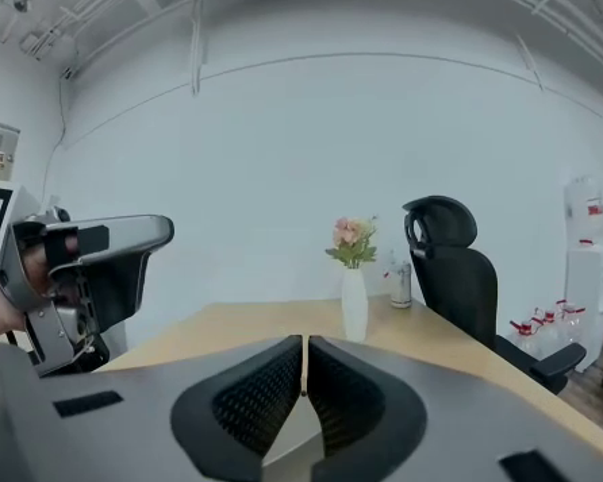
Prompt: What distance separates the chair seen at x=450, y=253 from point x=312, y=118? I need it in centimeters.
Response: 90.9

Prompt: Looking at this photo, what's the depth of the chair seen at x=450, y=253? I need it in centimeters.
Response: 47.9

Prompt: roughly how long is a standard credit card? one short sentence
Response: A standard credit card is about 8.6 cm long.

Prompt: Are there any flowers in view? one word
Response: Yes

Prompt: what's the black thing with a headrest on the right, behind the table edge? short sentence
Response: It's a black office chair.

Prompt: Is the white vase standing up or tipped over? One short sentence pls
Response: The white vase is standing upright.

